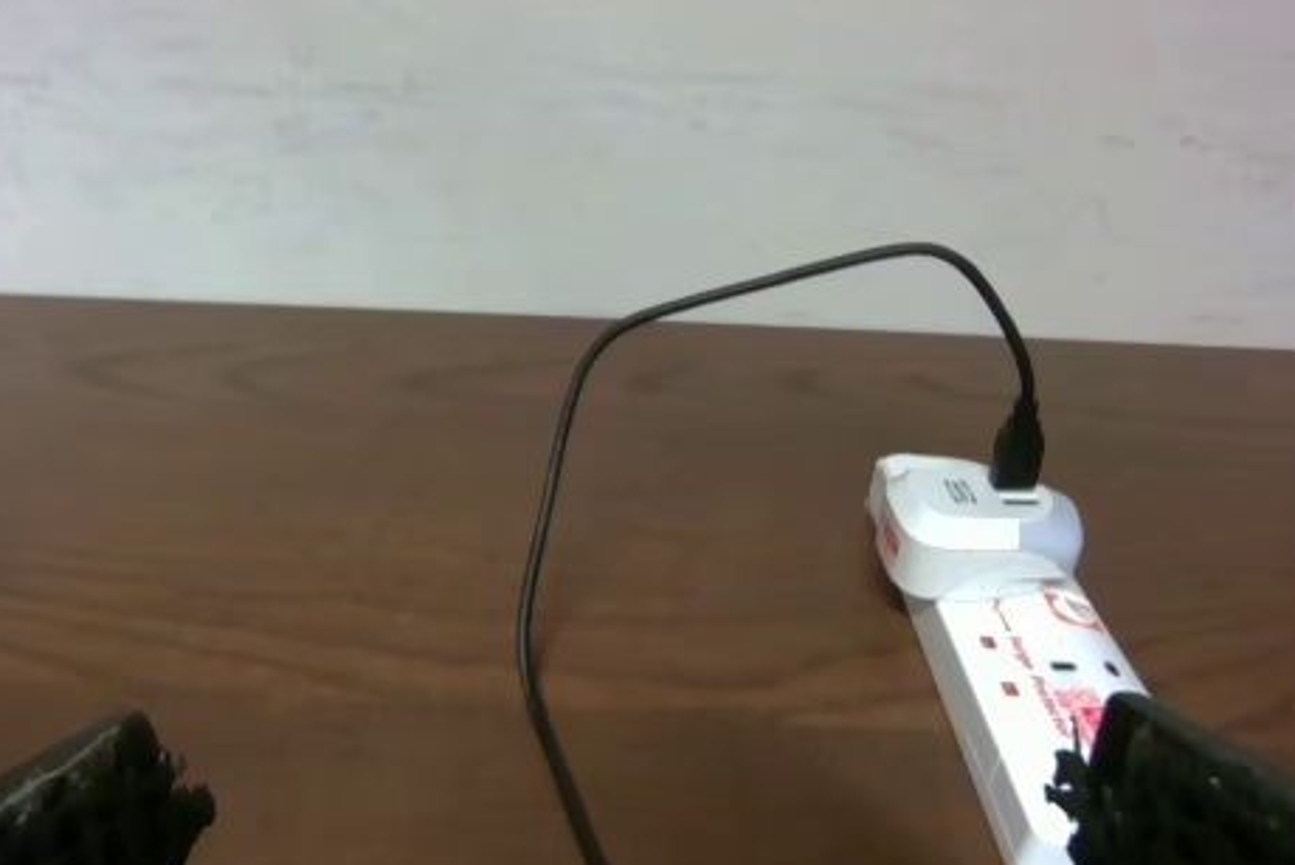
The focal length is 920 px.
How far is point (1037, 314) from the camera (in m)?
0.620
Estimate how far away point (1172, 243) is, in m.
0.594
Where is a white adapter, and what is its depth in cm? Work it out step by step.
Position in the image: (975, 542)
Endpoints: (942, 695), (1107, 628)
Apparent span = √((1107 − 942)² + (695 − 628)²) = 178 px
Physical span ≈ 6.6 cm
Depth = focal length × physical span / apparent span = 920 × 6.6 / 178 = 34.1 cm
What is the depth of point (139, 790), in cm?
8.4
